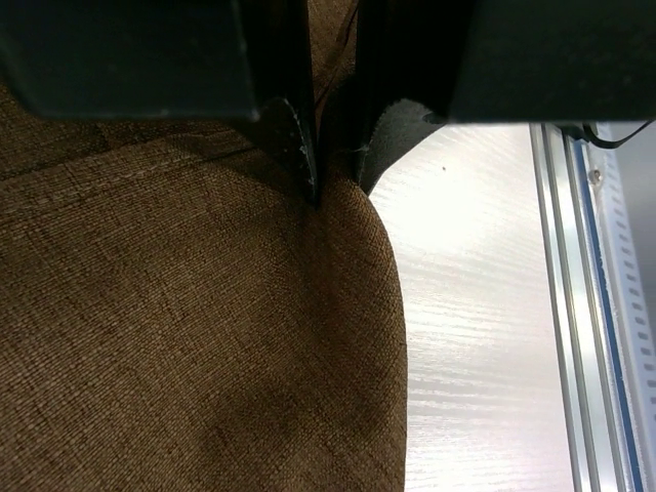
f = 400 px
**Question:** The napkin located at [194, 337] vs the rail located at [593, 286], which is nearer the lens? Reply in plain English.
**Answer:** Going with the napkin.

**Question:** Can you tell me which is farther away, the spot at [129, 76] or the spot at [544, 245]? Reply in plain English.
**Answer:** The spot at [544, 245] is more distant.

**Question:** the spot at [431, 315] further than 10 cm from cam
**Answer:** yes

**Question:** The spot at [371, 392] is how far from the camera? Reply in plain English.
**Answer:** The camera is 12.3 cm from the spot at [371, 392].

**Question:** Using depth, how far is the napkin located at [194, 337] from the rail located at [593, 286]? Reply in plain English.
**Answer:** Around 27.1 cm, point to point.

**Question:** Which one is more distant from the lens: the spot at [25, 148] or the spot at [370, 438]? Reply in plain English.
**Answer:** Farther: the spot at [370, 438]

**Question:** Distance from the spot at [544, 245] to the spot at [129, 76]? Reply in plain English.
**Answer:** About 26.4 cm, straight-line.

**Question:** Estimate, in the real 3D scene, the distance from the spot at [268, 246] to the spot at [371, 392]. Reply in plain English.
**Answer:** I'd say 5.6 cm.

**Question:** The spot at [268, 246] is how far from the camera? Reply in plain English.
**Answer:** It's 12.8 cm away.

